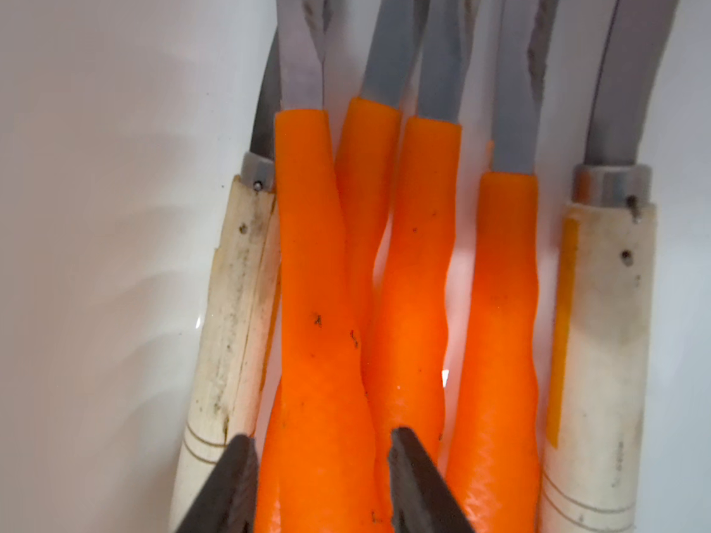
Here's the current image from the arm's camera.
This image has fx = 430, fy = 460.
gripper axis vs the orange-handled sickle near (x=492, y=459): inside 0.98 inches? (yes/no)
no

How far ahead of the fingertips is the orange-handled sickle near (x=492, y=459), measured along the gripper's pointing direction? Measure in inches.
0.6

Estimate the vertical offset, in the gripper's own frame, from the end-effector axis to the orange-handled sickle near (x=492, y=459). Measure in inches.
down by 0.8

